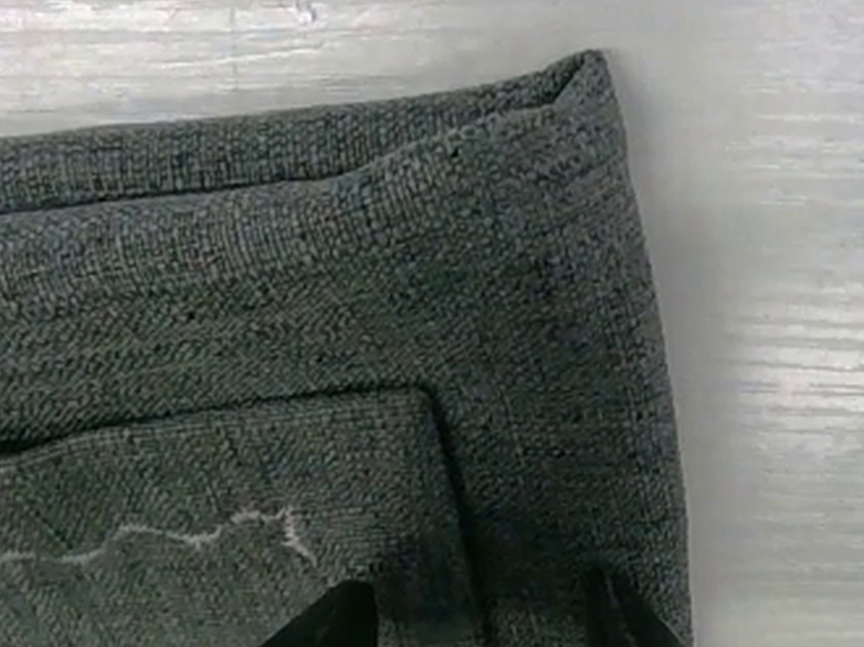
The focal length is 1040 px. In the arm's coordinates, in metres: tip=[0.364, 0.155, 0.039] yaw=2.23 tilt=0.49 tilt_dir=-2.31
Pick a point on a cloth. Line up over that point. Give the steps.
Cloth: pixel (43, 412)
Where the gripper would land: (483, 583)
Error right in the picture ≈ -0.061 m
Error up in the picture ≈ 0.027 m
Picture right, in the arm's axes = (cos(yaw), sin(yaw)) = (cos(2.23), sin(2.23)) = (-0.612, 0.790)
Picture up, in the arm's axes = (-sin(yaw), cos(yaw)) = (-0.790, -0.612)
Move = error right × picture right + error up × picture up = -0.061 × (-0.612, 0.790) + 0.027 × (-0.790, -0.612) = (0.016, -0.065) m
Target = tip + move = (0.364, 0.155) + (0.016, -0.065) = (0.380, 0.090) m
Distance to move = √(0.016² + (-0.065)²) = 0.067 m
Lined up before moving (within 0.02 m)? 0.067 ≥ 0.02, so no
